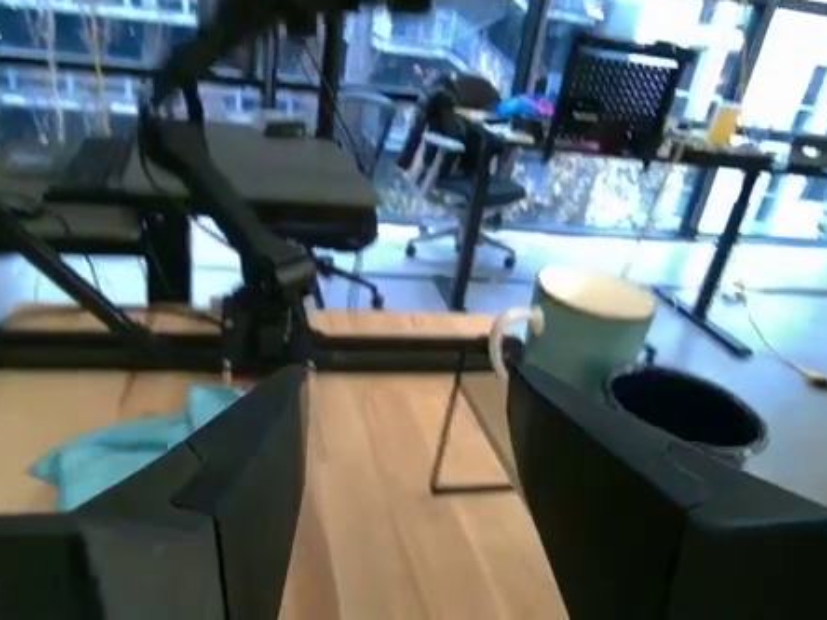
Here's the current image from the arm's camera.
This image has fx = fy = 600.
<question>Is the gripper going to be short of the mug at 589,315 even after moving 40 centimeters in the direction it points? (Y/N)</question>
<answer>N</answer>
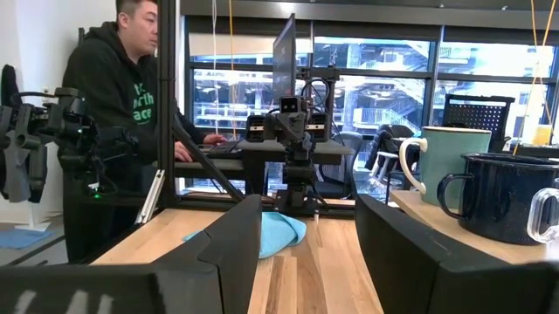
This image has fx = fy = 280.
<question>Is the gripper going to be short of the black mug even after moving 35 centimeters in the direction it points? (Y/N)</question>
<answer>N</answer>
